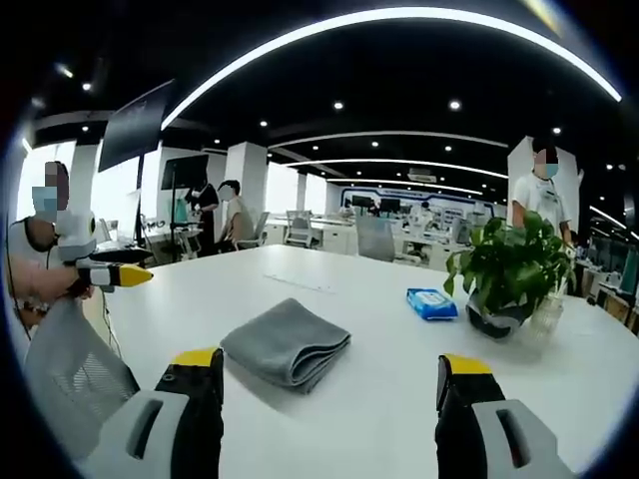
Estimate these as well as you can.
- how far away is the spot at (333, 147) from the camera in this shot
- 476 centimetres
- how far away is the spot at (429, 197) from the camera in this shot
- 504 centimetres
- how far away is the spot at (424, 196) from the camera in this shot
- 510 centimetres
